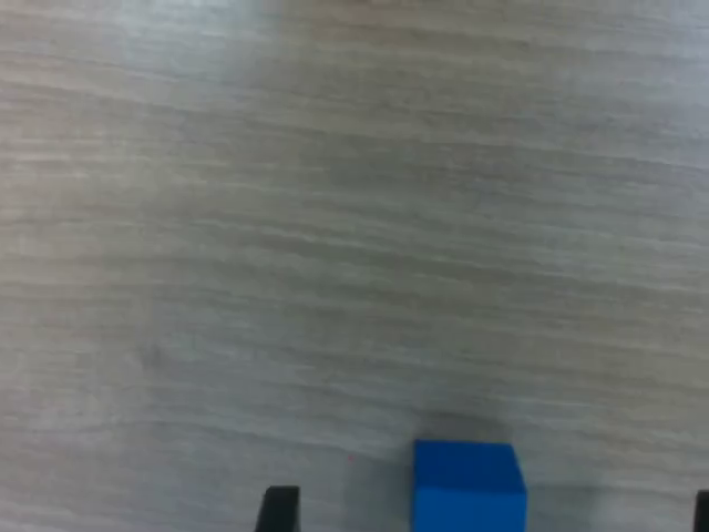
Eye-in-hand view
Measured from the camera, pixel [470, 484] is 16 cm away.
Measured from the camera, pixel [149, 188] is 17 cm away.
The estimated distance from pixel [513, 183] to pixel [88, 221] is 11 cm.
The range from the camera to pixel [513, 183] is 16 cm.
